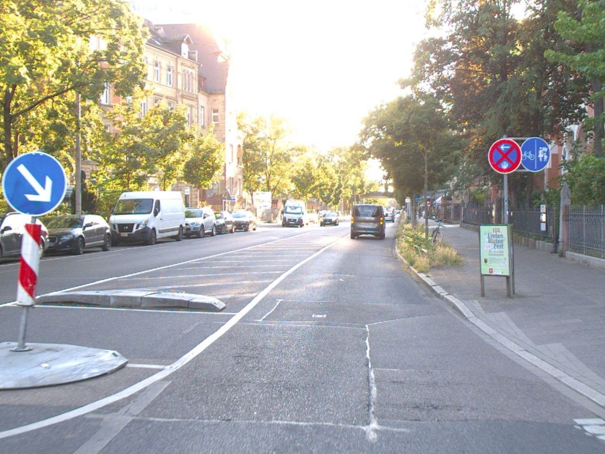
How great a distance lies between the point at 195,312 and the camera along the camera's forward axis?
37.6 ft

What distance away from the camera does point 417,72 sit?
25.9 meters

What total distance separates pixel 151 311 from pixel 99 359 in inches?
172

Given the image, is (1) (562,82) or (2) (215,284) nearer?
(2) (215,284)

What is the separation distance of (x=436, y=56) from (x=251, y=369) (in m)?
22.7

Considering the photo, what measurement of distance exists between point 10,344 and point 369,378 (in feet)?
14.8

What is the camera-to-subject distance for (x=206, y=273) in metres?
18.3

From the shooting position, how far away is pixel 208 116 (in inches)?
3176

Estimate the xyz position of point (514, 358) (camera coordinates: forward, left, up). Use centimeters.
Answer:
(840, -250, -148)

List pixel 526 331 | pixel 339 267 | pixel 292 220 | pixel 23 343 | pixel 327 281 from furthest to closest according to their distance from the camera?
pixel 292 220, pixel 339 267, pixel 327 281, pixel 526 331, pixel 23 343

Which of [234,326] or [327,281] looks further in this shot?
[327,281]

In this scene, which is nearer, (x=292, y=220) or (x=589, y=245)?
(x=589, y=245)

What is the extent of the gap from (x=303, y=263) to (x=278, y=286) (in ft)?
22.1

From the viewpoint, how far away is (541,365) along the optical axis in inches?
313

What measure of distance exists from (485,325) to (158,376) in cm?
550

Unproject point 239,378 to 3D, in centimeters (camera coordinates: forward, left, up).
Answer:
(711, 61, -140)

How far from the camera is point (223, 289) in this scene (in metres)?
15.1

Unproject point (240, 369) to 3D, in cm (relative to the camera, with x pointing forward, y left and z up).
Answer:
(751, 63, -139)

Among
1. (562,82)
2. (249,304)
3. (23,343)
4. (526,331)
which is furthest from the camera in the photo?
(562,82)

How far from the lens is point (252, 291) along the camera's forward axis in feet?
48.7

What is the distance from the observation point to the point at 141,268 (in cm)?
2065

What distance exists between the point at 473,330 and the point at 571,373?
302cm

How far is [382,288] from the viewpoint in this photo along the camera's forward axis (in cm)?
1608
